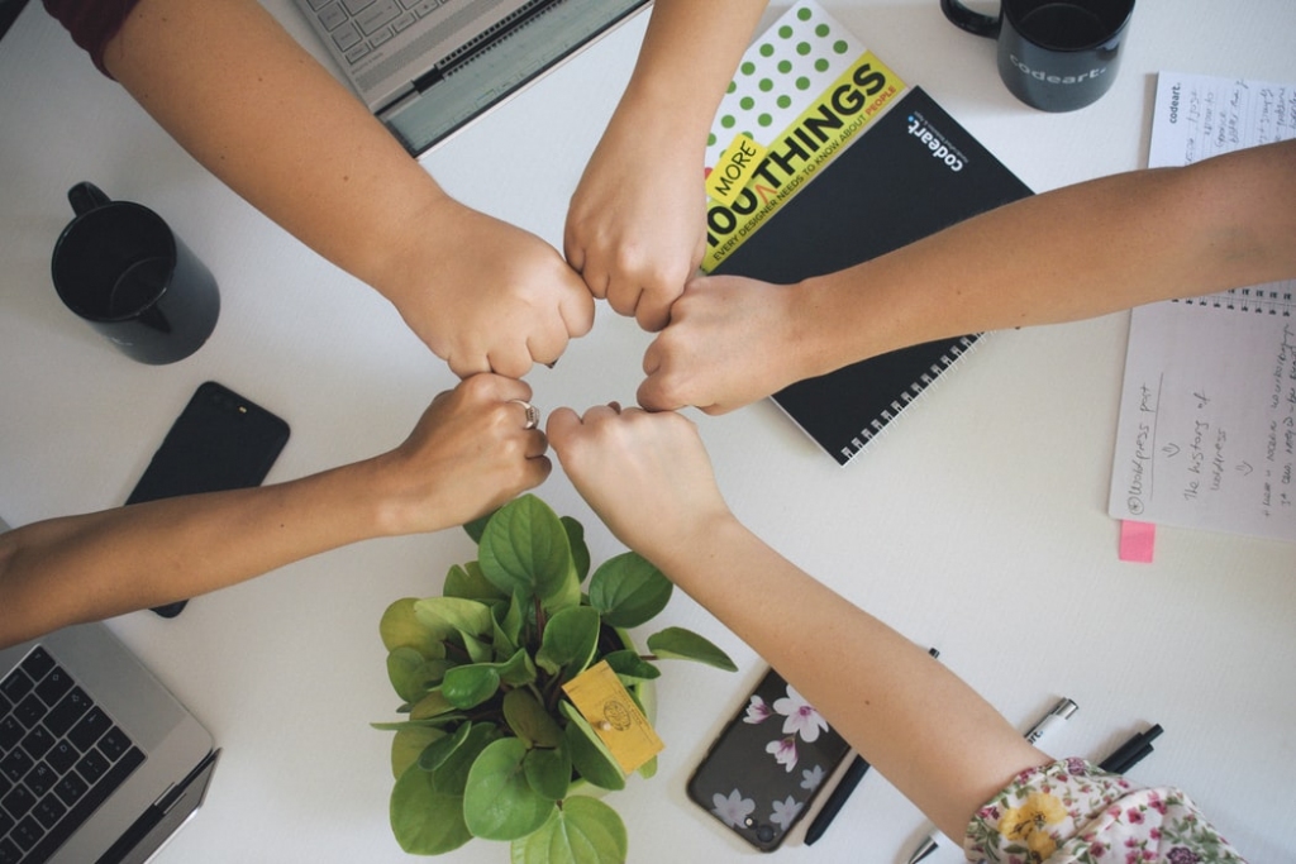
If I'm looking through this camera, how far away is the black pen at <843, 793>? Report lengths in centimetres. 85.0 centimetres.
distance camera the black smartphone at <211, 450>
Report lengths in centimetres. 91.4 centimetres.
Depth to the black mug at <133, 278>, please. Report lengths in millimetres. 907 millimetres.
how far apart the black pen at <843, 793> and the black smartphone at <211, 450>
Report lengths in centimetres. 44.1 centimetres.
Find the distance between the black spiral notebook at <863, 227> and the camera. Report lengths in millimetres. 899 millimetres.
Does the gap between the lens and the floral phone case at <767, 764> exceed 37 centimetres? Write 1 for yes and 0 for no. 1
